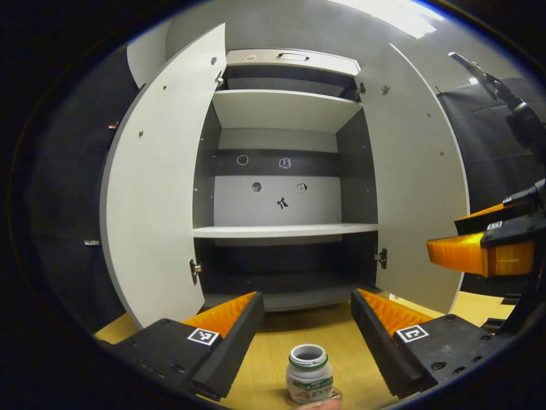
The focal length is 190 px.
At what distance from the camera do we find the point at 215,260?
0.590m

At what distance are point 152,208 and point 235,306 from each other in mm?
206

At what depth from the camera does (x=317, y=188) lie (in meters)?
0.687

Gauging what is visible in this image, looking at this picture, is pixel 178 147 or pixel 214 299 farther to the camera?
pixel 214 299

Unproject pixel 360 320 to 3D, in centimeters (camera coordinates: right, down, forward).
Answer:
(5.9, 9.7, 9.5)

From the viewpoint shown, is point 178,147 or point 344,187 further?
point 344,187

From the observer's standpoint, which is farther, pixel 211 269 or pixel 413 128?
pixel 211 269

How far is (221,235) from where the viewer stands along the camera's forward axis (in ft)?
1.283

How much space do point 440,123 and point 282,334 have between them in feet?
2.239

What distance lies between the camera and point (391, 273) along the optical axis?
34.4 centimetres

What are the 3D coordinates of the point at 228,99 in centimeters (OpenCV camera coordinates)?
(-16.0, -38.2, 48.9)

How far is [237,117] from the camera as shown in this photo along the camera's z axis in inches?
23.63

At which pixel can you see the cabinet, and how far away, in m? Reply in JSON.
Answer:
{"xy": [283, 171], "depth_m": 0.681}

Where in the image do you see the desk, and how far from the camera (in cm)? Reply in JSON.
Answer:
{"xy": [339, 342], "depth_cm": 31.7}

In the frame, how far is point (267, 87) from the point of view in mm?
611

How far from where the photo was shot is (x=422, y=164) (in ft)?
0.846

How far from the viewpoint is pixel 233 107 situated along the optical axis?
53.7 cm

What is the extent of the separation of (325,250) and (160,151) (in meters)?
0.627

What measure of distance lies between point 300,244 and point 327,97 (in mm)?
588

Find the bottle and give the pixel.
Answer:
[310, 381]
